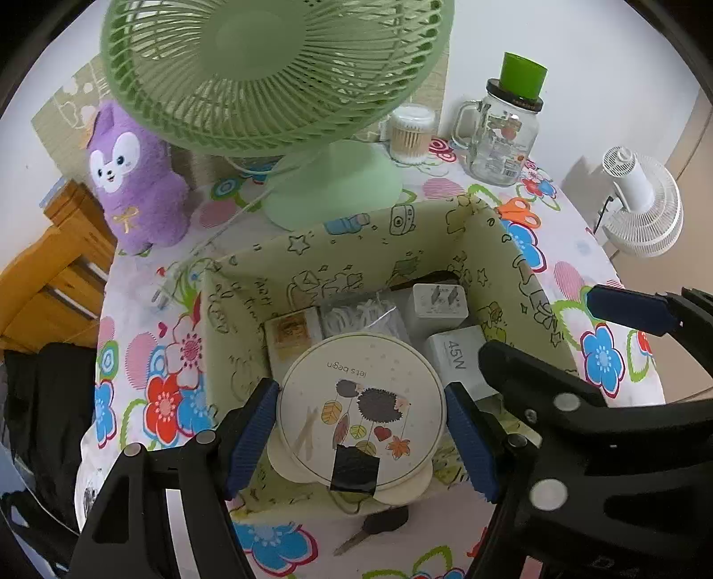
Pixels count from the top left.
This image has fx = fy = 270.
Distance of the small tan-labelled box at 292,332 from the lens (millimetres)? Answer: ~203 mm
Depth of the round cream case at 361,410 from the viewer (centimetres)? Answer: ~10.9 cm
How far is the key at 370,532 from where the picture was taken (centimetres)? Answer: ~16.0 cm
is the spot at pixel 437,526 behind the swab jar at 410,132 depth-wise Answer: No
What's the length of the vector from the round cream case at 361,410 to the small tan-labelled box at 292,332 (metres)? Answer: ~0.110 m
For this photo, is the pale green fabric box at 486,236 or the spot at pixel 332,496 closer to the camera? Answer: The spot at pixel 332,496
